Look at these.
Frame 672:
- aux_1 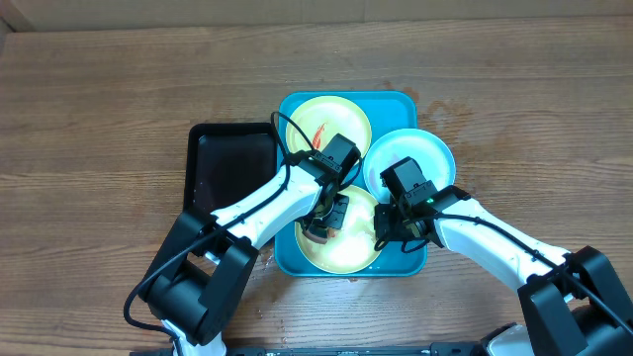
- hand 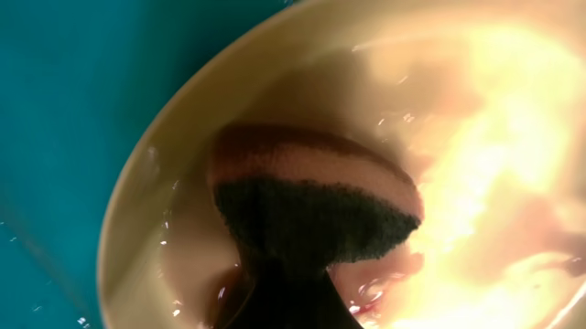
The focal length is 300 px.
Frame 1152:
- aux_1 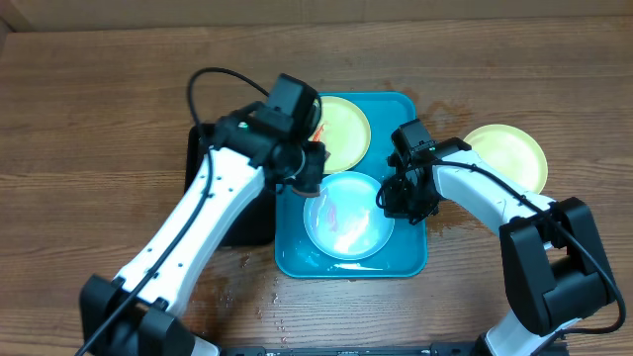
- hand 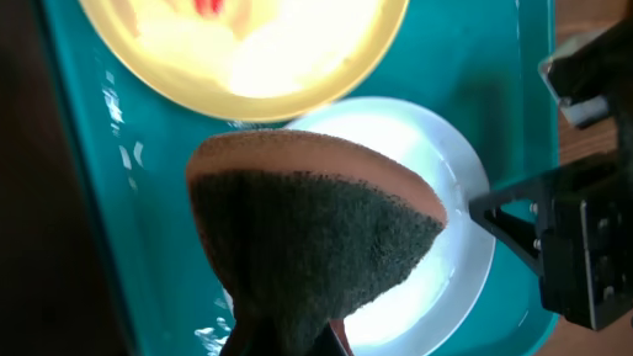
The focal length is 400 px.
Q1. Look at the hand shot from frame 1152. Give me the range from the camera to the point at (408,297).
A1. 286 mm

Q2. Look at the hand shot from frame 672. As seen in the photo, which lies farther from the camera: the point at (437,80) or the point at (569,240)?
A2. The point at (569,240)

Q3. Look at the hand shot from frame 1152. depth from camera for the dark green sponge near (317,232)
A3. 73 mm

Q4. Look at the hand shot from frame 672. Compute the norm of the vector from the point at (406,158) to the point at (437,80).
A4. 25 mm

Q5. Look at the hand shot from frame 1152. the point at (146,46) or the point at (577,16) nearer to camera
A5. The point at (146,46)

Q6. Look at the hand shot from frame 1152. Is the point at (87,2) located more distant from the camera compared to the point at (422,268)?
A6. No

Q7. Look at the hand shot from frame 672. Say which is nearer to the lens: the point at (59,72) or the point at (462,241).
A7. The point at (59,72)

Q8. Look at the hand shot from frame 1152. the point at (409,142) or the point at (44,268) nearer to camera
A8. The point at (44,268)

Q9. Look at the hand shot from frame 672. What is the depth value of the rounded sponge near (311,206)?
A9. 81 mm

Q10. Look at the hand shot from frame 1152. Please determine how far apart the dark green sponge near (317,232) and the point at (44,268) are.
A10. 225 mm

